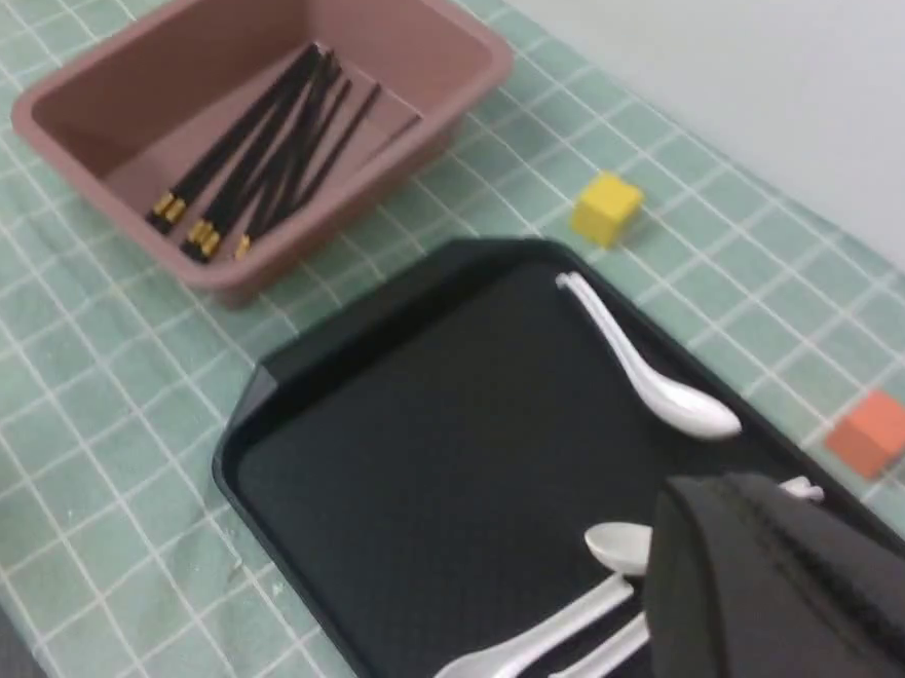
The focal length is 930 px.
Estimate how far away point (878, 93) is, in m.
0.615
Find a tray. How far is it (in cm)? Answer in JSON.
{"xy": [442, 438], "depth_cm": 60.1}
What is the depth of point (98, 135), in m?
0.737
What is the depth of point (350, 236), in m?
0.706
